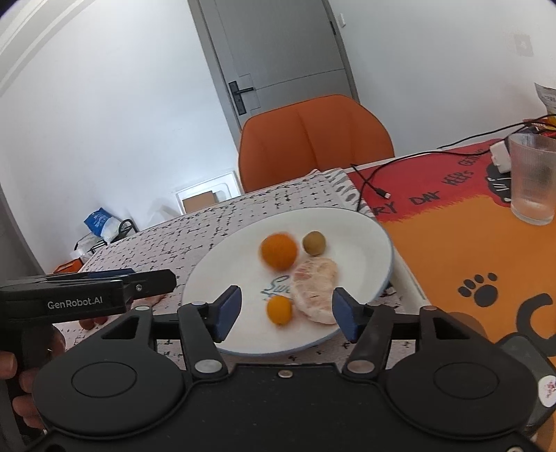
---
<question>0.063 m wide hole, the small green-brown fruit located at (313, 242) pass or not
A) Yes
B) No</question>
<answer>A) Yes</answer>
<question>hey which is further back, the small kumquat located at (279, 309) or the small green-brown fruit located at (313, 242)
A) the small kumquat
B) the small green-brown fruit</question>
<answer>B) the small green-brown fruit</answer>
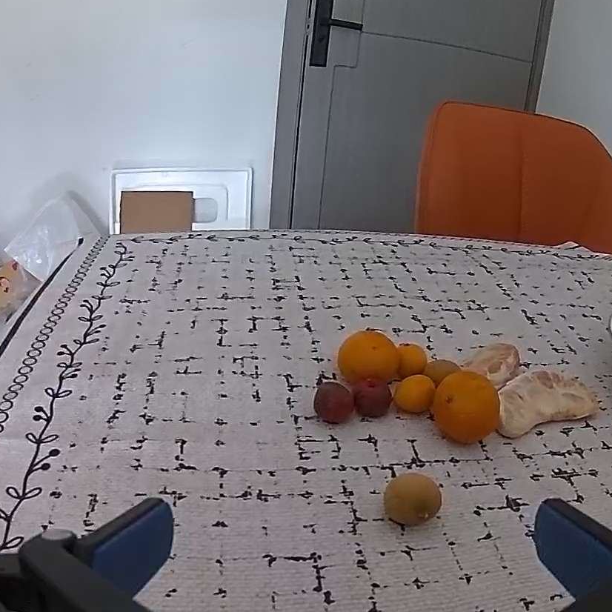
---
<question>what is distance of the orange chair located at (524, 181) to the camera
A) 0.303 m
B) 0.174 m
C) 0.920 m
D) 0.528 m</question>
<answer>C) 0.920 m</answer>
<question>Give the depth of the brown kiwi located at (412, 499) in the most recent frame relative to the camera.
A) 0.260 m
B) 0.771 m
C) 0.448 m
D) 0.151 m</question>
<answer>A) 0.260 m</answer>
